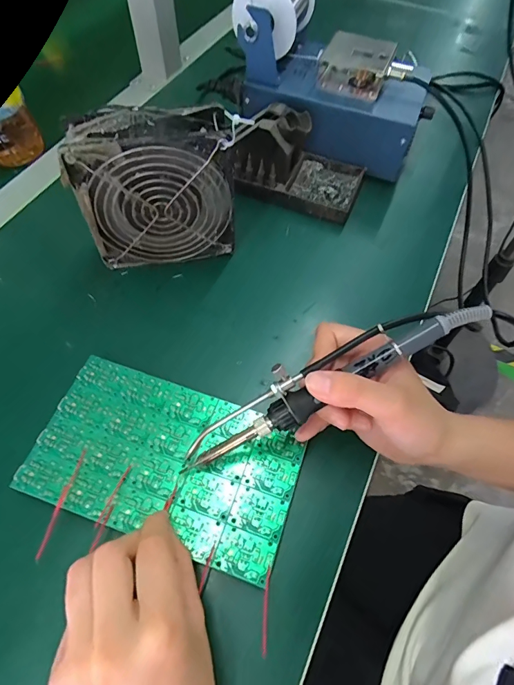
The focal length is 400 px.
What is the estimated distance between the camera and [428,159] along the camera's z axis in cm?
43.3

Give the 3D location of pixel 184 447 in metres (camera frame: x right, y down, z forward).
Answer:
(-0.050, 0.073, 0.279)

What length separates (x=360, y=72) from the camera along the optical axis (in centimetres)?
39.9

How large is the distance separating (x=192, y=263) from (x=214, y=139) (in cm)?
12.1

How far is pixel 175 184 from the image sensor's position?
0.307 metres

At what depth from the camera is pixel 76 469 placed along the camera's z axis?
268 mm

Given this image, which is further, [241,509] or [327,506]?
[327,506]

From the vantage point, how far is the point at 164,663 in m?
0.171

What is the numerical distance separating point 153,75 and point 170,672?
0.612 metres

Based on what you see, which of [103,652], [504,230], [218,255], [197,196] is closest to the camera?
[103,652]

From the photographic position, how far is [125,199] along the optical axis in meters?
0.309

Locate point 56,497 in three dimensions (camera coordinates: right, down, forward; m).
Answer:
(-0.129, 0.100, 0.259)

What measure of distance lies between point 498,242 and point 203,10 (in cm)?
117.6

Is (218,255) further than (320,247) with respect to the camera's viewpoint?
No

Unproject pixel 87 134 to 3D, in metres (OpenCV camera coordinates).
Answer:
(-0.118, -0.145, 0.280)

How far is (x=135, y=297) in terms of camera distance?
36.3 centimetres

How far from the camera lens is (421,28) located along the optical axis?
676mm

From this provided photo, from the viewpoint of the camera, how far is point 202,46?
0.540m

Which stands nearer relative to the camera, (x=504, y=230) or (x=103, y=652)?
(x=103, y=652)

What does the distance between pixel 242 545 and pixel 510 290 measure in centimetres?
142.2

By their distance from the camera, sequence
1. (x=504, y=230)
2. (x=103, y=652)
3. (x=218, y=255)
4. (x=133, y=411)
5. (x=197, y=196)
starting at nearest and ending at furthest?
(x=103, y=652)
(x=133, y=411)
(x=197, y=196)
(x=218, y=255)
(x=504, y=230)

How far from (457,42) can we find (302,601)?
822 mm

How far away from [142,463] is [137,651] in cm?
11.7
